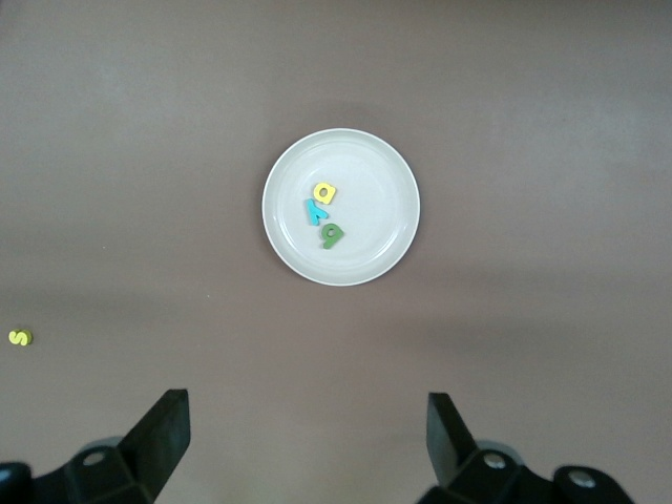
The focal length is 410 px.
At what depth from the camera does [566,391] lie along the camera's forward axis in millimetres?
587

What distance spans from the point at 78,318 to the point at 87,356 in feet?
0.19

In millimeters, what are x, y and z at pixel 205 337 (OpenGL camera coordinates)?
(-186, -117, -567)

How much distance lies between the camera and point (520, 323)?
0.57 meters

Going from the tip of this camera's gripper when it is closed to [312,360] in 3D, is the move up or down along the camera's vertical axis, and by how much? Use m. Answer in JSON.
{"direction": "down", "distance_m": 0.092}

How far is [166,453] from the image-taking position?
0.427 ft

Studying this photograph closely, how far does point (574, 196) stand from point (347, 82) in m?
0.33

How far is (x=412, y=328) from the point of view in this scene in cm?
56.7

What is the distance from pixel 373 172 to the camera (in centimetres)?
51.9

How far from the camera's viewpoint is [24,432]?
590 mm

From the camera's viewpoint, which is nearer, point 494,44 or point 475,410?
point 494,44

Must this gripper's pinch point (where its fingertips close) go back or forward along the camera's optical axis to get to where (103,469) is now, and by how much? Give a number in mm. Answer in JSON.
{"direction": "back", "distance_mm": 62}

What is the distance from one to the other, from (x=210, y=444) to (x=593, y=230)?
2.044 ft

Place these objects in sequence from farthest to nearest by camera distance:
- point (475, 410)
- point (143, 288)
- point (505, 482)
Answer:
point (475, 410) > point (143, 288) > point (505, 482)

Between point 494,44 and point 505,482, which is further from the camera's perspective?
point 494,44

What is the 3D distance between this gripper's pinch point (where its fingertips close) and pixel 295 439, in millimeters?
488

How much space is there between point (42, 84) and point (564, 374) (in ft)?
2.61

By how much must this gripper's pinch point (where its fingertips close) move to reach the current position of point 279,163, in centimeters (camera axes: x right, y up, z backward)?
(-6.1, 17.0, -33.4)

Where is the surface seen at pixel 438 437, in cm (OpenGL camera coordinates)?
(3.2, -6.0, -13.1)

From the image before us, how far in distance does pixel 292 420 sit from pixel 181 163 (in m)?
0.39

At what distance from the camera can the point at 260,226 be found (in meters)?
0.54

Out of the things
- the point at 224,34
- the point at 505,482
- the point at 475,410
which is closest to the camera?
the point at 505,482

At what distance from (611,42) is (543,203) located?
0.687 ft

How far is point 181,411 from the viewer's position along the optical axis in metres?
0.14

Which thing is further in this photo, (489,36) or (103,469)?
(489,36)

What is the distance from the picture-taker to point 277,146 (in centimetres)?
51.8

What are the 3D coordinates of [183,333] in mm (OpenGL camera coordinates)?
(-217, -111, -565)
